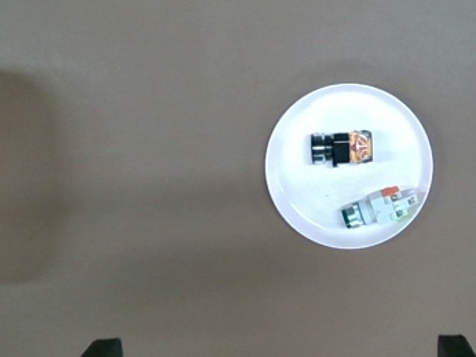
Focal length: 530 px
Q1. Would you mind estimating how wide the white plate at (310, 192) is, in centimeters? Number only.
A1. 18.5

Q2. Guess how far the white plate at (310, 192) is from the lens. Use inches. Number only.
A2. 23.9

